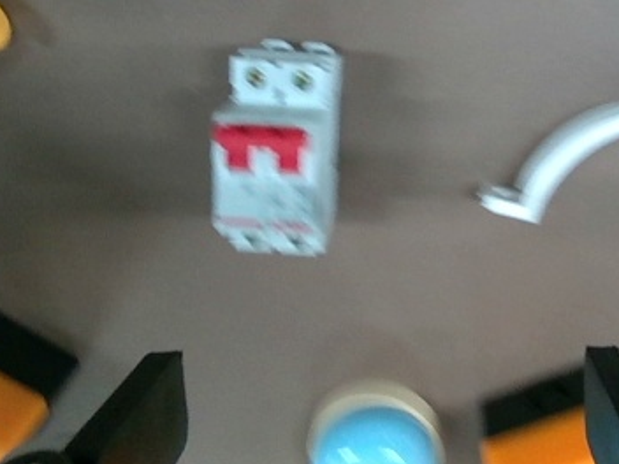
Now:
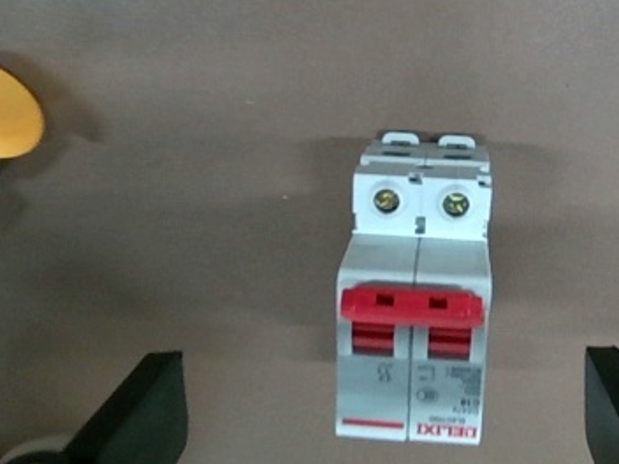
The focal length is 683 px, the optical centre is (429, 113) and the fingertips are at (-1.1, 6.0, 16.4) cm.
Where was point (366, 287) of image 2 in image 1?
[231, 123]
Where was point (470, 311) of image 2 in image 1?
[302, 141]
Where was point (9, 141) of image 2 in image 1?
out of view
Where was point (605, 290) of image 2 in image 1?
[428, 164]
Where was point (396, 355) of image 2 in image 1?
[256, 175]
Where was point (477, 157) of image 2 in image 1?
[327, 56]
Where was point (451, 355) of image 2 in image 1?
[293, 175]
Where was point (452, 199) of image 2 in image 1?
[301, 77]
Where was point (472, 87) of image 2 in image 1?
[329, 9]
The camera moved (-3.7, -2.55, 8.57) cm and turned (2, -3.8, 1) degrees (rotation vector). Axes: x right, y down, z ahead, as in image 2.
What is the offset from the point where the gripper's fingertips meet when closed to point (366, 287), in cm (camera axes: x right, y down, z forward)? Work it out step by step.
In image 1: (231, 123)
Lens distortion: small
Without the rotation = (231, 123) rotated by (-2, 3.8, -1) degrees = (279, 150)
Shift in y = 150 - 287 = -137 px
Pixels from centre = 150 - 113 = 37 px
Depth = (focal length * move down - pixels from centre * move ahead) / shift = (683 * (-2.55) - 37 * 8.57) / (-137) = (-1741.65 - 317.09) / (-137) = -2058.74 / (-137) = 15.0 cm
Right of the camera = (x - centre x) * depth / focal length = (366 - 429) * 15.0 / 683 = -1.4 cm
Down from the camera = (y - centre y) * depth / focal length = (287 - 113) * 15.0 / 683 = 3.8 cm
From the fingertips = (right, down, depth) - fingertips = (-1.4, 3.8, 15.0) - (-1.1, 6.0, 16.4) = (-0.3, -2.2, -1.4) cm
Between the fingers? no
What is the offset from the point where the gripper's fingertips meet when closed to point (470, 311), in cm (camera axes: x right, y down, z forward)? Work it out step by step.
In image 1: (302, 141)
Lens distortion: small
Without the rotation = (302, 141) rotated by (-2, 3.8, -1) degrees = (349, 166)
Shift in y = 166 - 311 = -145 px
Pixels from centre = 166 - 113 = 53 px
Depth = (focal length * move down - pixels from centre * move ahead) / shift = (683 * (-2.55) - 53 * 8.57) / (-145) = (-1741.65 - 454.21) / (-145) = -2195.86 / (-145) = 15.1 cm
Right of the camera = (x - centre x) * depth / focal length = (470 - 429) * 15.1 / 683 = 0.9 cm
Down from the camera = (y - centre y) * depth / focal length = (311 - 113) * 15.1 / 683 = 4.4 cm
From the fingertips = (right, down, depth) - fingertips = (0.9, 4.4, 15.1) - (-1.1, 6.0, 16.4) = (2.0, -1.6, -1.3) cm
Between the fingers? maybe
